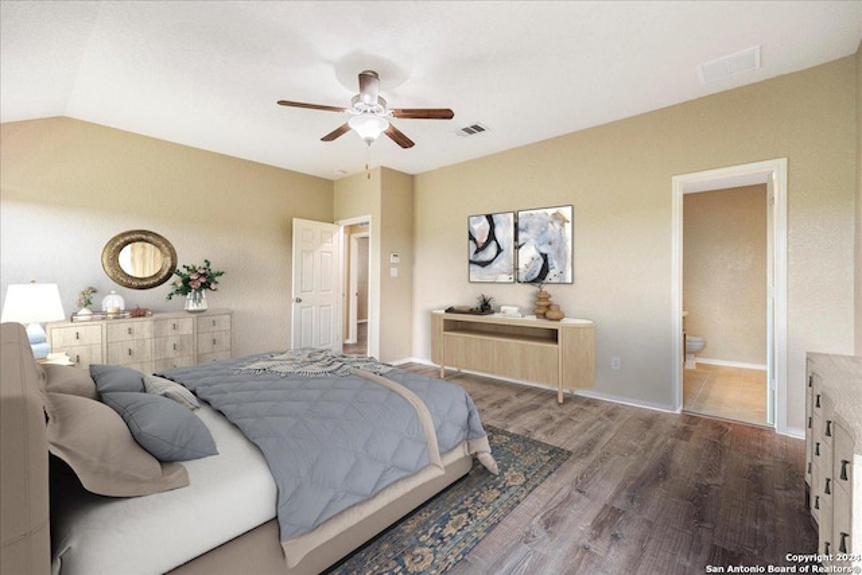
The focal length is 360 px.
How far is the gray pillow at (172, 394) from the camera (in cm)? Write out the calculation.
Endpoints: (143, 380), (199, 402)
True span ≈ 30.2 cm
Span in pixels = √((199 − 143)² + (402 − 380)²) = 60 px
Distance = focal length × true span ÷ span in pixels = 360 × 30.2 ÷ 60 = 181.2 cm
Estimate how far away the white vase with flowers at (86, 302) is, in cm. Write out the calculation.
Endpoints: (89, 286), (82, 314)
True span ≈ 28.8 cm
Span in pixels = √((89 − 82)² + (314 − 286)²) = 29 px
Distance = focal length × true span ÷ span in pixels = 360 × 28.8 ÷ 29 = 357.5 cm
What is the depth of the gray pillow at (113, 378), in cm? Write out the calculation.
Endpoints: (92, 379), (143, 375)
True span ≈ 24.9 cm
Span in pixels = √((143 − 92)² + (379 − 375)²) = 51 px
Distance = focal length × true span ÷ span in pixels = 360 × 24.9 ÷ 51 = 175.8 cm
